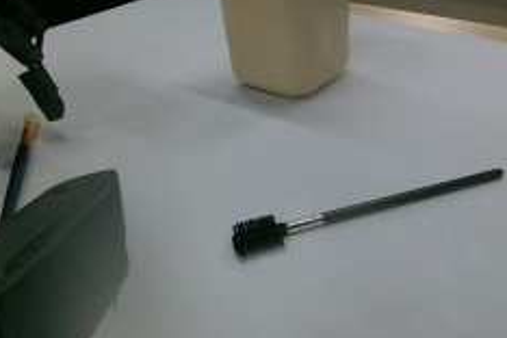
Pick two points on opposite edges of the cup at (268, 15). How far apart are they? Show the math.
Actual span ≈ 9.7 cm
Opposite edges: (224, 15), (347, 15)
Span in the image = 347 − 224 = 123 px
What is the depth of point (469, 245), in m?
0.236
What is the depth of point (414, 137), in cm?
32.3
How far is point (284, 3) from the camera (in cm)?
33.1
